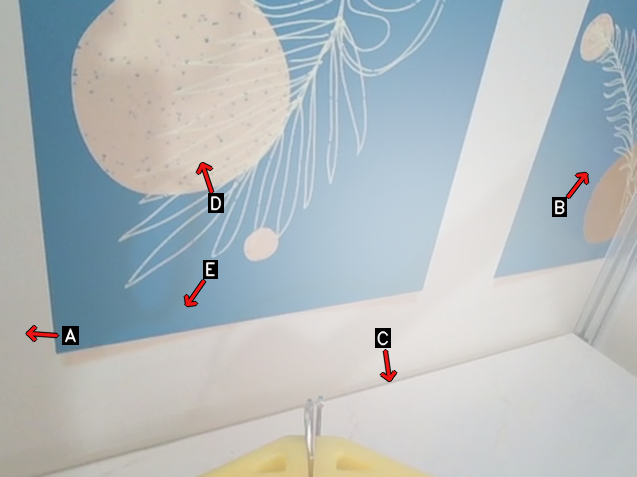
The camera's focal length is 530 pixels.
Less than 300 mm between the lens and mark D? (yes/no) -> no
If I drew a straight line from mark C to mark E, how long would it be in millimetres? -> about 330 mm
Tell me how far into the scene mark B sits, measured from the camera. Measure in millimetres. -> about 716 mm
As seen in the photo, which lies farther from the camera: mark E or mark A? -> mark E
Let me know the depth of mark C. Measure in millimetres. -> about 707 mm
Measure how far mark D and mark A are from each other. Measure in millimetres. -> about 204 mm
